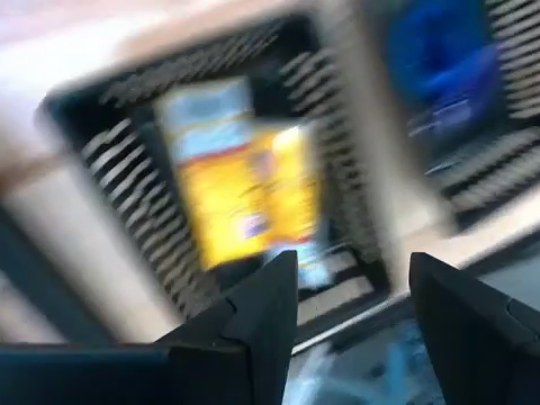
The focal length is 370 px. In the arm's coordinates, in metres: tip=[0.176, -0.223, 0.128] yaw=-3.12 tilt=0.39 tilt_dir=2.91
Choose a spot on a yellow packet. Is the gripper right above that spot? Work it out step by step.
Yellow packet: at (249, 179)
Spot straight below the gripper: (270, 170)
Gap right in the picture ≈ -0.010 m
Gap up in the picture ≈ -0.005 m
Picture right, in the arm's axes = (cos(yaw), sin(yaw)) = (cos(-3.12), sin(-3.12)) = (-1.000, -0.022)
Picture up, in the arm's axes = (-sin(yaw), cos(yaw)) = (0.022, -1.000)
Move = gap right × picture right + gap up × picture up = -0.010 × (-1.000, -0.022) + (-0.005) × (0.022, -1.000) = (0.010, 0.005) m
Target = tip + move = (0.176, -0.223) + (0.010, 0.005) = (0.186, -0.218) m
Distance to move = √(0.010² + 0.005²) = 0.011 m
Lined up (within 0.02 m)? 0.011 < 0.02, so yes
